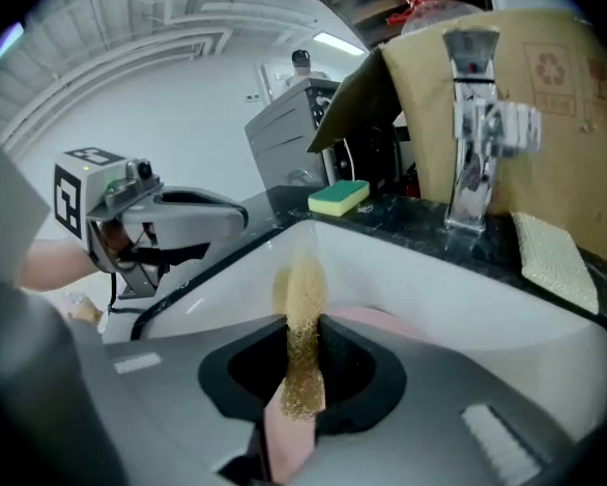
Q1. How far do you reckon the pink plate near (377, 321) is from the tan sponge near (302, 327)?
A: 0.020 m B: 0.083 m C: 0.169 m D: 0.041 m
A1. C

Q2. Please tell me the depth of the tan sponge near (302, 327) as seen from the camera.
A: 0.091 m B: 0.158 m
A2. A

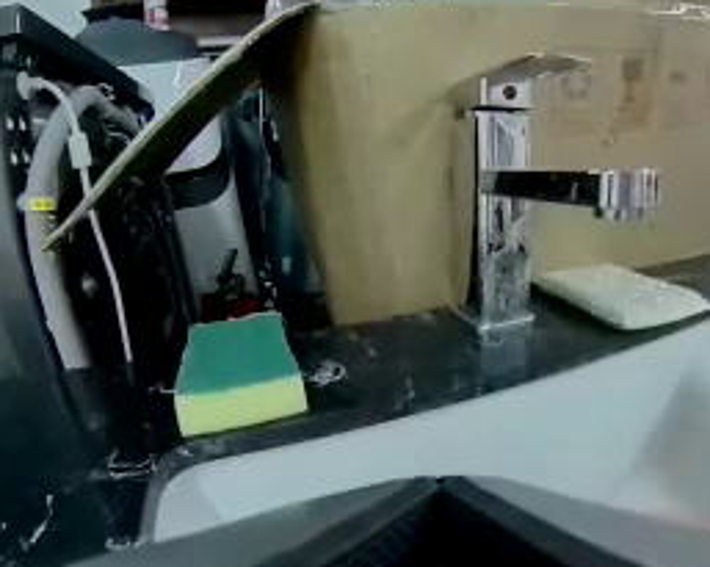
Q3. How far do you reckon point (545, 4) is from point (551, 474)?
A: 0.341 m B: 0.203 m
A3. A

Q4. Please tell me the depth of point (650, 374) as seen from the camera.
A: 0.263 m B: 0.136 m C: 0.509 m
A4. A

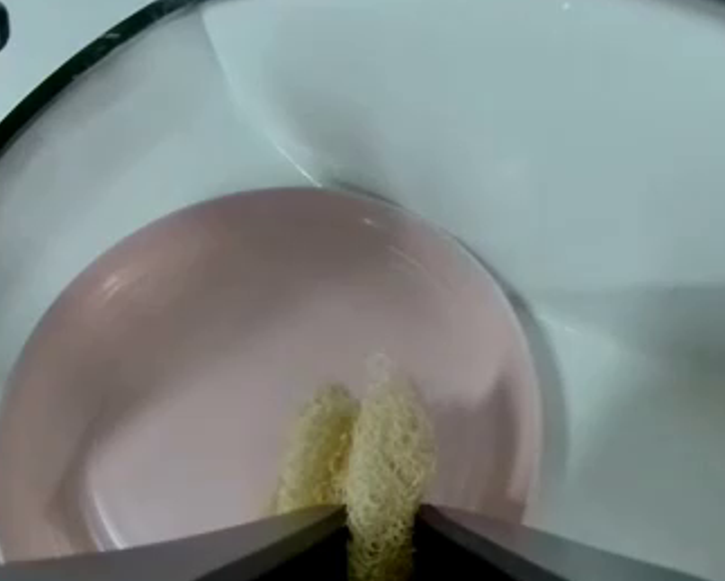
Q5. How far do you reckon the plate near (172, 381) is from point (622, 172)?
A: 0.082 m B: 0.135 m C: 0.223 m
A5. C

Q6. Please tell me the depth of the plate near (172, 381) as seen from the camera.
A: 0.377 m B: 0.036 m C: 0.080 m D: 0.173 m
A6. D

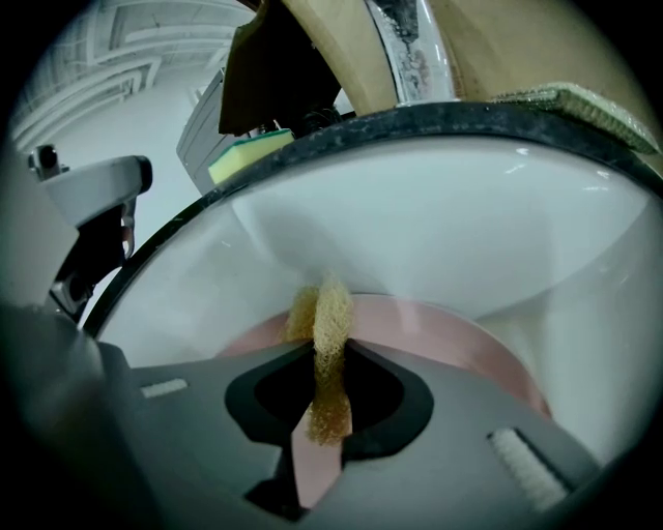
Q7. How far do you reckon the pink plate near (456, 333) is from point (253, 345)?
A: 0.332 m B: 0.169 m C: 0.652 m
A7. B

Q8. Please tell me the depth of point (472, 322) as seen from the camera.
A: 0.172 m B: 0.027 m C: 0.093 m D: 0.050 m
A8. C

